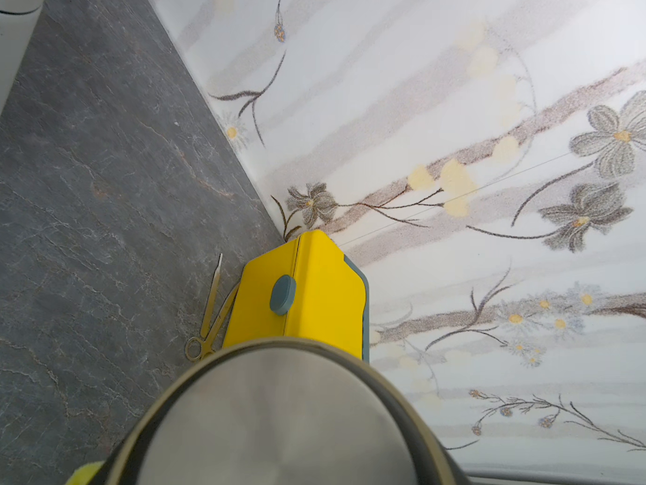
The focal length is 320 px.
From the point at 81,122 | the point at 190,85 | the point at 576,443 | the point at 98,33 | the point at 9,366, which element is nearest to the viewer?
the point at 9,366

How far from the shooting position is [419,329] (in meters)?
0.639

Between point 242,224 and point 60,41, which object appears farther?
point 242,224

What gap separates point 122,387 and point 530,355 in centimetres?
63.3

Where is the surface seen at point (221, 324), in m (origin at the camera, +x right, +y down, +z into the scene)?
(-0.141, 0.106, 0.420)

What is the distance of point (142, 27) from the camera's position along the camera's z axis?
44.5 cm

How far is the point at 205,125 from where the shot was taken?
0.501 m

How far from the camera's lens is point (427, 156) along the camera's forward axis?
508 millimetres

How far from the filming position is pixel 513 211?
509 millimetres

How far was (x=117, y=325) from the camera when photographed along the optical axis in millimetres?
308

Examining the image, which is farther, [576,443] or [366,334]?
[576,443]

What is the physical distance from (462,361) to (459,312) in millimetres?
106

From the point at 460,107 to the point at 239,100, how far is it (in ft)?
1.167

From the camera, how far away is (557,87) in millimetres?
432

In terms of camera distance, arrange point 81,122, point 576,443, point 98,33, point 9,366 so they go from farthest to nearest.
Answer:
point 576,443 → point 98,33 → point 81,122 → point 9,366

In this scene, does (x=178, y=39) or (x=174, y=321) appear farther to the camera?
(x=178, y=39)

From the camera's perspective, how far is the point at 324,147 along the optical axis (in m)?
0.546

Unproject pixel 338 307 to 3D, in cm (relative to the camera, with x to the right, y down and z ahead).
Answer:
(1.8, 7.8, 41.3)

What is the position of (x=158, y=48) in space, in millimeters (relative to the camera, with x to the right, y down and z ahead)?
(-258, -284, 460)

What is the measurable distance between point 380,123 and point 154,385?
17.99 inches

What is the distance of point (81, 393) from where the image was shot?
267 millimetres

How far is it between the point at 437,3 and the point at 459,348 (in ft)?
1.731

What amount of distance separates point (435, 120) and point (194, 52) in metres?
0.415
